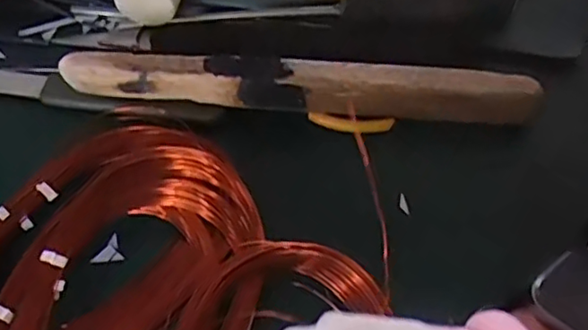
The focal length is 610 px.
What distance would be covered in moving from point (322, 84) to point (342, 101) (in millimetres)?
16

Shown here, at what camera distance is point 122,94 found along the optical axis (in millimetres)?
367

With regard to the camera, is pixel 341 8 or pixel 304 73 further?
pixel 341 8

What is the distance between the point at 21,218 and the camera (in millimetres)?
350

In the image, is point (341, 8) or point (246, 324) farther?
point (341, 8)

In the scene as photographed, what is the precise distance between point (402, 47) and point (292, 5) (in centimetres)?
7.7

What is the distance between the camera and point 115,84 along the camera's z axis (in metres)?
0.361

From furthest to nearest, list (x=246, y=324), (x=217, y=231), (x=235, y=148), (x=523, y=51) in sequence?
1. (x=235, y=148)
2. (x=523, y=51)
3. (x=217, y=231)
4. (x=246, y=324)

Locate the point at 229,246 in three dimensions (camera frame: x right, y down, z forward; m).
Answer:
(-0.035, 0.043, 0.327)

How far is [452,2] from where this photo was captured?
374 mm

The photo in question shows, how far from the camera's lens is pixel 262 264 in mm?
305

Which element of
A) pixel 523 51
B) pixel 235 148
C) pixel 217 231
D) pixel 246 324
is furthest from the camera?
pixel 235 148

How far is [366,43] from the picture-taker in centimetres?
40.1

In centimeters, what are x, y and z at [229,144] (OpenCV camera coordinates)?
(-4.8, -1.5, 46.0)

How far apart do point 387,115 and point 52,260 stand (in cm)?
20.0

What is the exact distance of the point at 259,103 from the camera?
1.194 feet

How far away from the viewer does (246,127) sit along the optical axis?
447mm

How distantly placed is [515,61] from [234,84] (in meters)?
0.178

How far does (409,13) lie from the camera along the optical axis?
0.385 metres

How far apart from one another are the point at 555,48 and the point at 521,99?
61 mm

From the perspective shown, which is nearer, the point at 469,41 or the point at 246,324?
the point at 246,324

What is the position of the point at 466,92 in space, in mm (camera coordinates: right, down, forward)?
(97, -40, 343)

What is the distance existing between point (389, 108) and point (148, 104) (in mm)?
144
